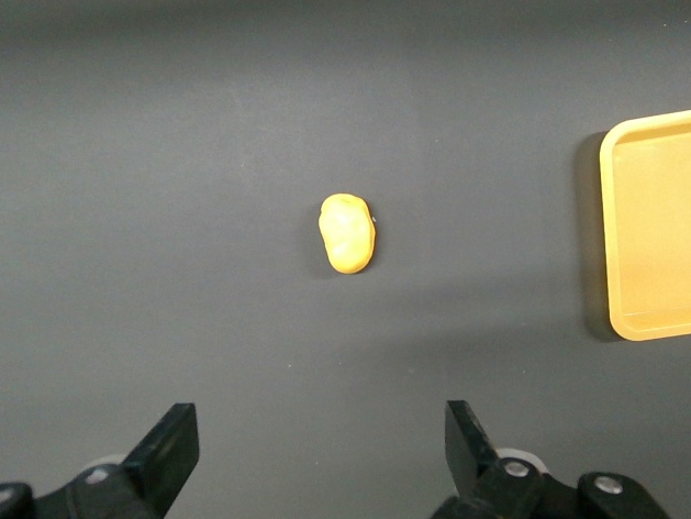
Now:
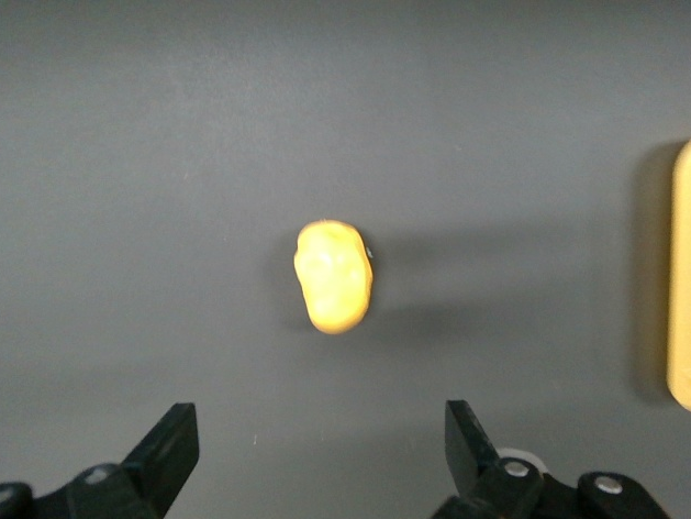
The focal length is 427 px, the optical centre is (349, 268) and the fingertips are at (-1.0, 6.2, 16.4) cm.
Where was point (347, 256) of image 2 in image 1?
[357, 216]
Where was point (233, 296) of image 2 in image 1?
[274, 251]
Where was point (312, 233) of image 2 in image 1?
[331, 200]
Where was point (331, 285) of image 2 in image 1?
[345, 236]
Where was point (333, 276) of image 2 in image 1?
[346, 229]
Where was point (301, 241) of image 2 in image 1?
[323, 207]
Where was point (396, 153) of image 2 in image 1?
[391, 145]
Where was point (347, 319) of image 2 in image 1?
[357, 262]
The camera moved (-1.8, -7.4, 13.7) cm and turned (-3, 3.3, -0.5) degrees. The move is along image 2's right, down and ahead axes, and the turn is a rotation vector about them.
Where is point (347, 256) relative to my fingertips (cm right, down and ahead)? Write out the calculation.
Match in image 1: (357, 216)
Lens distortion: small
Without the rotation = (357, 216) rotated by (3, -3.3, 0.5) degrees = (333, 193)
Disparity in y = 193 - 256 = -63 px
Pixels from centre = 193 - 268 = -75 px
Depth = (focal length * move down - pixels from centre * move ahead) / disparity = (427 * (-7.4) - (-75) * 13.7) / (-63) = (-3159.8 - (-1027.5)) / (-63) = -2132.3 / (-63) = 33.8 cm
Right of the camera = (x - centre x) * depth / focal length = (347 - 349) * 33.8 / 427 = -0.2 cm
Down from the camera = (y - centre y) * depth / focal length = (256 - 268) * 33.8 / 427 = -0.9 cm
From the fingertips = (right, down, depth) - fingertips = (-0.2, -0.9, 33.8) - (-1.0, 6.2, 16.4) = (0.8, -7.1, 17.4) cm
Would closing now pinch that exact spot? no
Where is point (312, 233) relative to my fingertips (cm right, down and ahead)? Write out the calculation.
Match in image 1: (331, 200)
Lens distortion: small
Without the rotation = (331, 200) rotated by (3, -3.3, 0.5) degrees = (307, 176)
Disparity in y = 176 - 233 = -57 px
Pixels from centre = 176 - 268 = -92 px
Depth = (focal length * move down - pixels from centre * move ahead) / disparity = (427 * (-7.4) - (-92) * 13.7) / (-57) = (-3159.8 - (-1260.4)) / (-57) = -1899.4 / (-57) = 33.3 cm
Right of the camera = (x - centre x) * depth / focal length = (312 - 349) * 33.3 / 427 = -2.9 cm
Down from the camera = (y - centre y) * depth / focal length = (233 - 268) * 33.3 / 427 = -2.7 cm
From the fingertips = (right, down, depth) - fingertips = (-2.9, -2.7, 33.3) - (-1.0, 6.2, 16.4) = (-1.9, -8.9, 16.9) cm
Would closing now pinch that exact spot? no
